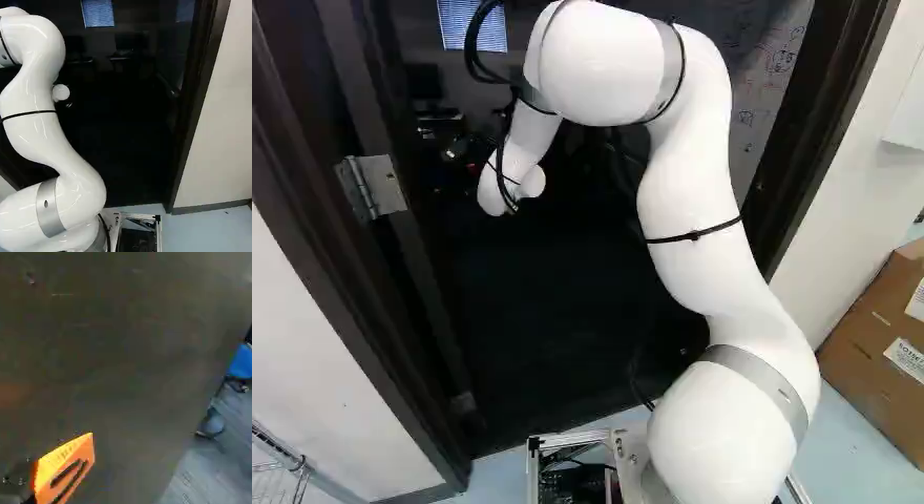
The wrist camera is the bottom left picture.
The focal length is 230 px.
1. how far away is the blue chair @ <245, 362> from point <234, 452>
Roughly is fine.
0.6 m
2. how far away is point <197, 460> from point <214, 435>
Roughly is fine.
0.2 m
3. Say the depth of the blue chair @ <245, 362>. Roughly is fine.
1.1 m
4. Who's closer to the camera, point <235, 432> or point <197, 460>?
point <197, 460>
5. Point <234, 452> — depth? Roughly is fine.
1.3 m
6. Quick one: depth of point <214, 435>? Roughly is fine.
1.4 m
